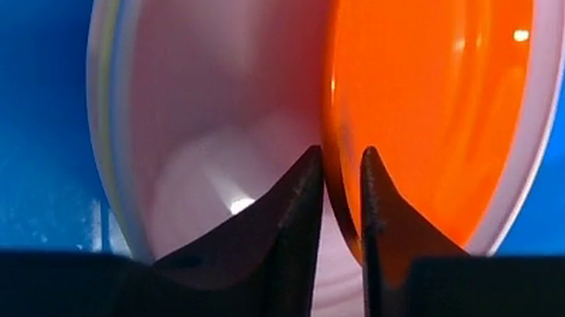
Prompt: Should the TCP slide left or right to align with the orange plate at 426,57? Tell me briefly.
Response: I'd say right.

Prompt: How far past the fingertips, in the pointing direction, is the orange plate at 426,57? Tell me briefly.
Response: Approximately 5.3 cm.

